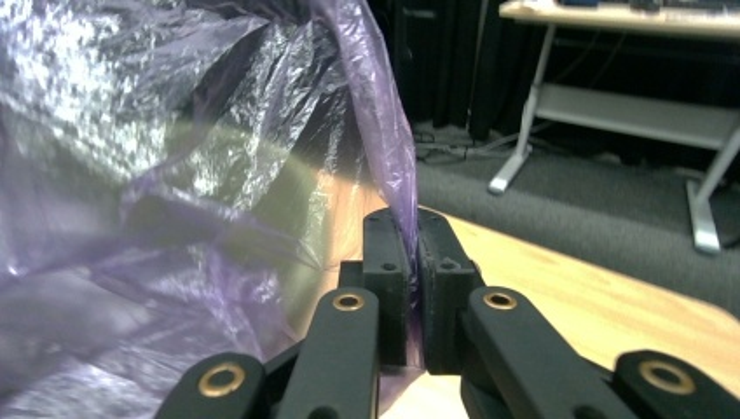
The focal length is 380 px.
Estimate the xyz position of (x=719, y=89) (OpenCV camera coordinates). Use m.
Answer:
(1.393, -0.475, 1.499)

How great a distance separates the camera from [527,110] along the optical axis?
1742mm

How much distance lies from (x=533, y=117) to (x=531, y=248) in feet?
4.968

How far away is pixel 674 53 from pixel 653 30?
49.8 centimetres

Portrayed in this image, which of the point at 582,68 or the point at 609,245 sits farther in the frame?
the point at 582,68

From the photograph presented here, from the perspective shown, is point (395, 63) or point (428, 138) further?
point (428, 138)

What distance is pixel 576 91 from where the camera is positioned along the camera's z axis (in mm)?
1671

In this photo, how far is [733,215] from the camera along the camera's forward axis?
1520mm

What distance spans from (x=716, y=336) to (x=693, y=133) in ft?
5.257

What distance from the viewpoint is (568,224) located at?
1513 millimetres

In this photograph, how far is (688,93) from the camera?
1552mm

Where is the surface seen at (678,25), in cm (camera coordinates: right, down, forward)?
(90.9, -54.2, 111.0)

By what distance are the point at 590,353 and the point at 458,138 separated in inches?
75.22

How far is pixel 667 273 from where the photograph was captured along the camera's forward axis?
1.298 m

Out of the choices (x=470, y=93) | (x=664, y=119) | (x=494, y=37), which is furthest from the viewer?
(x=470, y=93)

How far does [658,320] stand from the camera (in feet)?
1.156

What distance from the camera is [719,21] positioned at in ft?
3.561
